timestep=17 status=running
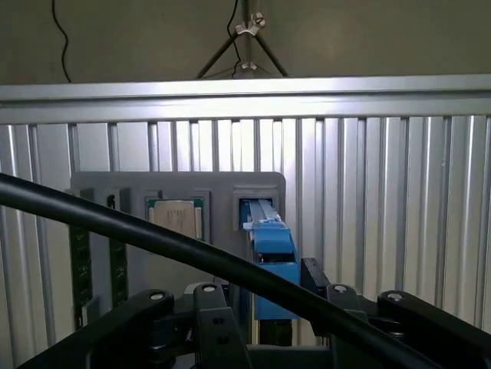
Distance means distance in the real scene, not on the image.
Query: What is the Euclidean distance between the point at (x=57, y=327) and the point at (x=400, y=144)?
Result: 391 mm.
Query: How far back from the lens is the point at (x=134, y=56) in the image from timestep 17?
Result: 1113 mm.
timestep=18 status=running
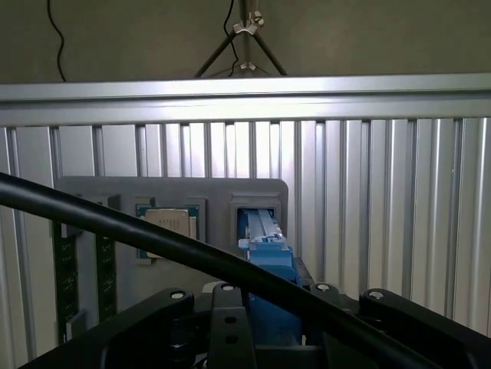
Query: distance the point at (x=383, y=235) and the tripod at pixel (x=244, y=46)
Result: 746 mm.
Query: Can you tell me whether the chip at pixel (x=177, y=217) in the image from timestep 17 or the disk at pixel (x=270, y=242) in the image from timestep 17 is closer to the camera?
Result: The disk.
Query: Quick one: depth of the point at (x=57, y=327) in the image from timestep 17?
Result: 310 mm.
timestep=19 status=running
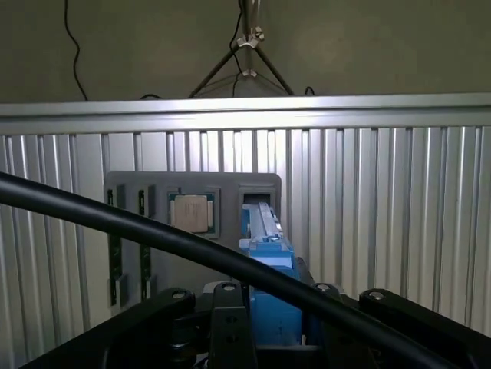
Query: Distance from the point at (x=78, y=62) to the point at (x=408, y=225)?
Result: 1306 mm.
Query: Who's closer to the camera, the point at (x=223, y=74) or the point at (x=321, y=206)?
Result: The point at (x=321, y=206).
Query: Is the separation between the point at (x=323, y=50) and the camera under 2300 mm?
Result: Yes.
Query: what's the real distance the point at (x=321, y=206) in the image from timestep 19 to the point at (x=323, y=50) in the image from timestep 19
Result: 1014 mm.
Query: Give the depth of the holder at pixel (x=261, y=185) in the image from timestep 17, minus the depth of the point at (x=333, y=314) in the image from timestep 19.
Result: 197 mm.
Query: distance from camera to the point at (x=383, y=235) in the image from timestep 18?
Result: 274 mm.
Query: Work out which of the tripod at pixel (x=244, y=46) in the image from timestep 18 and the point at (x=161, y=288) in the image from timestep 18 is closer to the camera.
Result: The point at (x=161, y=288) in the image from timestep 18.
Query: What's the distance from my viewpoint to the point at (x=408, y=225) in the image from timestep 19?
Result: 360 mm.
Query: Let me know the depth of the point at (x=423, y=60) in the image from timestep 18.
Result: 1089 mm.
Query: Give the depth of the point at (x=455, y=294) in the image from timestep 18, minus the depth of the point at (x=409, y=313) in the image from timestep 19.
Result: 183 mm.
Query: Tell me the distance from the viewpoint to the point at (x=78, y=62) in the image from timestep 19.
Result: 1185 mm.
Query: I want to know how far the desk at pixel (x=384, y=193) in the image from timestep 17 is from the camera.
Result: 291 mm.
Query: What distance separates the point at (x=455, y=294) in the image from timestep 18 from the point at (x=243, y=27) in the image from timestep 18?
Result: 662 mm.
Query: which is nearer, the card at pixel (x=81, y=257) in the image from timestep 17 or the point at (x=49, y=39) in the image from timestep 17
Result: The card at pixel (x=81, y=257) in the image from timestep 17.
